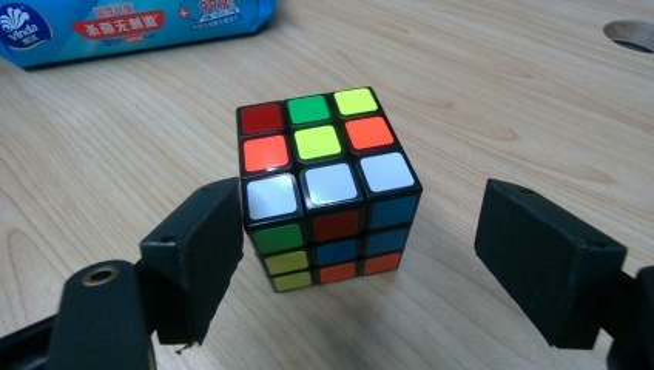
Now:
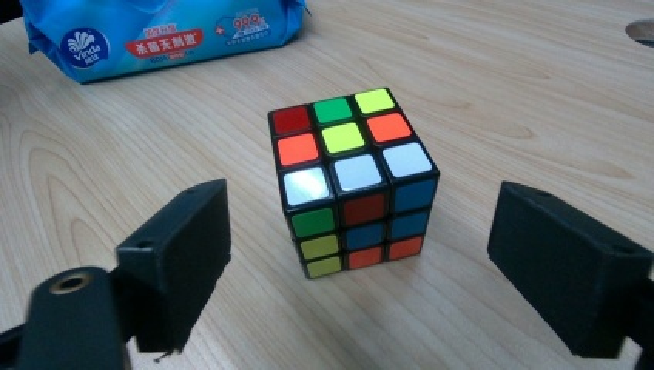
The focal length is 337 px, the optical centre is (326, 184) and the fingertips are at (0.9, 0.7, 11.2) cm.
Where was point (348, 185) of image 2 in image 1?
[319, 197]
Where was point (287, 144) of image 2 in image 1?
[255, 146]
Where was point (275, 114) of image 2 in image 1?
[244, 111]
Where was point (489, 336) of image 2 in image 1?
[477, 357]
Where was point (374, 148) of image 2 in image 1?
[351, 157]
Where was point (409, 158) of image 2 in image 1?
[389, 169]
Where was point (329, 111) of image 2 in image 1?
[304, 111]
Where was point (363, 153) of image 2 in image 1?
[338, 162]
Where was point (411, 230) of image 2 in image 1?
[388, 246]
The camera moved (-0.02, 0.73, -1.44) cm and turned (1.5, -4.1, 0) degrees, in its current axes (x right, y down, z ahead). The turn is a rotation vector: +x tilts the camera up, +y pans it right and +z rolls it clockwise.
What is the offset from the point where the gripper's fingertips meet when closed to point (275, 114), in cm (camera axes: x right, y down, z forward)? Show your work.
In image 1: (244, 111)
Lens distortion: small
Corrected for the turn = (244, 111) rotated by (-1.5, 4.1, 0) degrees = (270, 121)
Parallax in y = 121 - 114 = 7 px, too small to triangulate
Depth ≈ 14.2 cm
Right of the camera = (x - centre x) * depth / focal length = (275 - 326) * 14.2 / 337 = -2.1 cm
Down from the camera = (y - centre y) * depth / focal length = (114 - 184) * 14.2 / 337 = -2.9 cm
Offset = (right, down, depth) - fingertips = (-2.1, -2.9, 14.2) - (0.9, 0.7, 11.2) = (-3.0, -3.6, 3.0) cm
Would closing now pinch that exact spot? no
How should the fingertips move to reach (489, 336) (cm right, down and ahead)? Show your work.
In image 1: (477, 357)
Lens distortion: small
Corrected for the turn = (477, 357) rotated by (-1.5, 4.1, 0) degrees = (509, 375)
Parallax in y = 375 - 336 = 39 px
Pixels from centre = 375 - 184 = 191 px
Depth = (focal length * move down - pixels from centre * move ahead) / parallax = (337 * 0.73 - 191 * (-1.44)) / 39 = (246.01 - (-275.04)) / 39 = 521.05 / 39 = 13.4 cm
Right of the camera = (x - centre x) * depth / focal length = (489 - 326) * 13.4 / 337 = 6.5 cm
Down from the camera = (y - centre y) * depth / focal length = (336 - 184) * 13.4 / 337 = 6.0 cm
Offset = (right, down, depth) - fingertips = (6.5, 6.0, 13.4) - (0.9, 0.7, 11.2) = (5.6, 5.3, 2.2) cm
Would closing now pinch that exact spot? no
